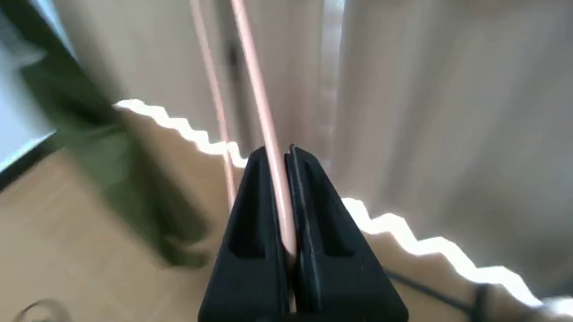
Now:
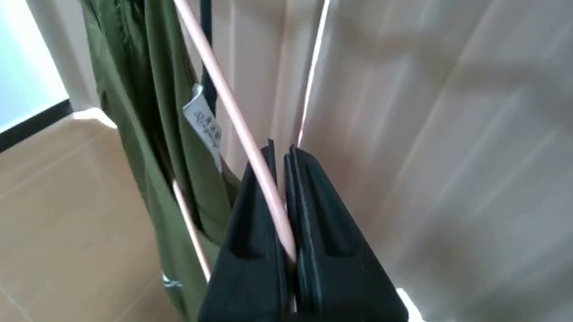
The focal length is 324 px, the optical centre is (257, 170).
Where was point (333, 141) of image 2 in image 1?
[362, 92]
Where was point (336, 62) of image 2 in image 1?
[356, 8]
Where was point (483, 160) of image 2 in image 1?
[523, 88]
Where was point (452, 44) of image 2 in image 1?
out of view
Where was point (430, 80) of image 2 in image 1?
[457, 10]
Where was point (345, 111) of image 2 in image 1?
[371, 59]
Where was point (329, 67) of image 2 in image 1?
[349, 15]
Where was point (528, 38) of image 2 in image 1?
out of view
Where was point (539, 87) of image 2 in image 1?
out of view
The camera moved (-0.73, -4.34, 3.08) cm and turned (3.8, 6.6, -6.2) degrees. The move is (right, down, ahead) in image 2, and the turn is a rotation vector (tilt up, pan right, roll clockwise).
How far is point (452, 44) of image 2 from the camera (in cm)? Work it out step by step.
In image 1: out of view, so can't triangulate
Depth by eye ≈ 54.4 cm
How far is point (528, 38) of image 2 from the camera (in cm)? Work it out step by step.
In image 1: out of view, so can't triangulate
Depth by eye ≈ 49.5 cm
